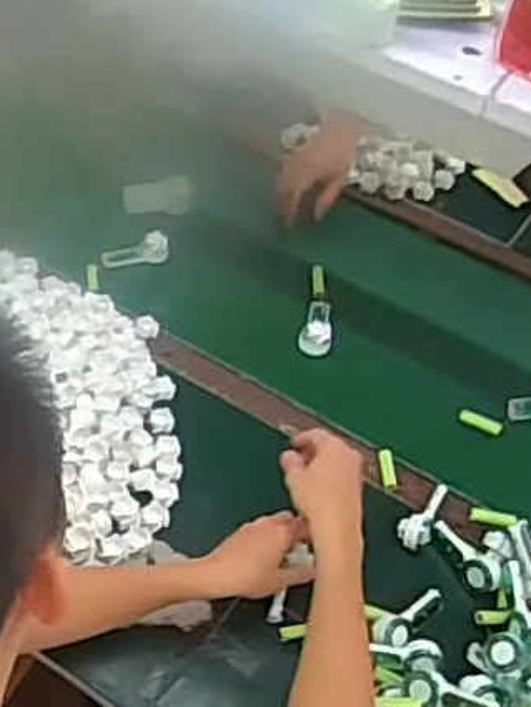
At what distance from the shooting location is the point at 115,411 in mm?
1082

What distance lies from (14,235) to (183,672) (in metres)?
0.724

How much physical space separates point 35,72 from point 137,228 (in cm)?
25.0

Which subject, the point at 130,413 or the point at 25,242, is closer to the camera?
the point at 130,413

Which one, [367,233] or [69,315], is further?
[367,233]

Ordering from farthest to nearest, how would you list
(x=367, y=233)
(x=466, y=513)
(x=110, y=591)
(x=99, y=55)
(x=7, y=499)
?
(x=367, y=233) → (x=99, y=55) → (x=466, y=513) → (x=110, y=591) → (x=7, y=499)

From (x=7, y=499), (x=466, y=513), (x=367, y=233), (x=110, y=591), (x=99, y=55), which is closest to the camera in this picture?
(x=7, y=499)

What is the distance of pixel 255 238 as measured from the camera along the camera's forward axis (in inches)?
53.46

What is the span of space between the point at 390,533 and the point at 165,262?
1.701ft

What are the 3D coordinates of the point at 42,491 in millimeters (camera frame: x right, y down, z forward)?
(-112, 69, 456)

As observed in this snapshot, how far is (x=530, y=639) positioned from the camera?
92.8 centimetres

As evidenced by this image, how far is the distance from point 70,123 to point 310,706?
0.884 m

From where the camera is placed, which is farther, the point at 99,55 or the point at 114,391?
the point at 99,55

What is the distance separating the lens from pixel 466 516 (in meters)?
1.078

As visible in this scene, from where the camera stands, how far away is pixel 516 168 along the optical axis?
2.791ft

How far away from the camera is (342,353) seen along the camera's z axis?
4.071 feet

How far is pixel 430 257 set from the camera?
1.477 metres

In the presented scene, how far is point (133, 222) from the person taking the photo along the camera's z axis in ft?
4.528

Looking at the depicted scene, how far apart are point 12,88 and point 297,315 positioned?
0.492m

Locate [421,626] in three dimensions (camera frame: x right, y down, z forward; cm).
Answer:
(16.6, 29.0, 98.2)

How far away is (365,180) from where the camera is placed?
1.483 metres

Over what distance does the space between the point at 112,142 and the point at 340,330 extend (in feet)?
1.366

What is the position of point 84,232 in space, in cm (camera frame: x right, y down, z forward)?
(-26.6, -17.5, 137.4)
